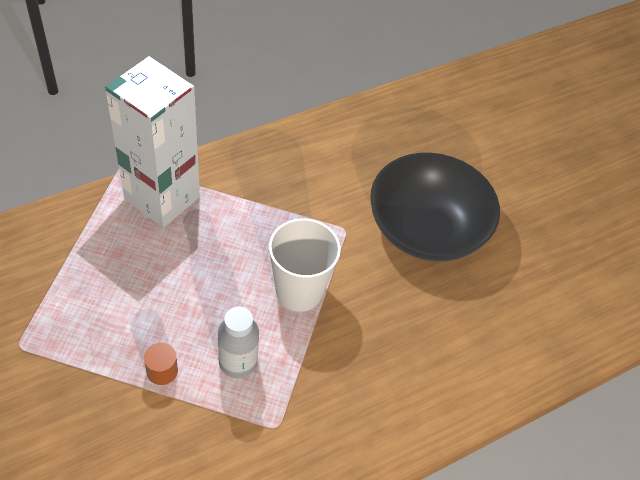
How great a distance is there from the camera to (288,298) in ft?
3.252

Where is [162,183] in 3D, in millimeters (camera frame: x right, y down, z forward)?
(-187, -67, 1004)

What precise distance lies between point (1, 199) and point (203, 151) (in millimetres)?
1137

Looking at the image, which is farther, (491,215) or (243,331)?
(491,215)

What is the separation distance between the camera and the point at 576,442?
6.076ft

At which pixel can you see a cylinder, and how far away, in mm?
(161,363), 924 mm

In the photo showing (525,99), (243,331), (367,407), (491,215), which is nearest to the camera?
(243,331)

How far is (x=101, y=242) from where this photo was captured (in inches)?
41.33

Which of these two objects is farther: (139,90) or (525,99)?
(525,99)

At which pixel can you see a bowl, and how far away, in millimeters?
(434,206), 1124 millimeters

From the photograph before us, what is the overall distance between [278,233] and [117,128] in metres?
0.222

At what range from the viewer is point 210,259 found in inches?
41.30

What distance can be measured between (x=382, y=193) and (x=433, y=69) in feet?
0.938

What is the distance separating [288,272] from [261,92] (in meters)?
1.524

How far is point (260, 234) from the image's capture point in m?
1.077

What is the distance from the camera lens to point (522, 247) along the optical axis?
1.103 m

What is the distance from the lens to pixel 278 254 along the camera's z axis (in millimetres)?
994

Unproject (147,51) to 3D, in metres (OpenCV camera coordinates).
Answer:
(-0.498, -0.544, 2.439)

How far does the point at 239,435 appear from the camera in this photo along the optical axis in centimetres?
92.3
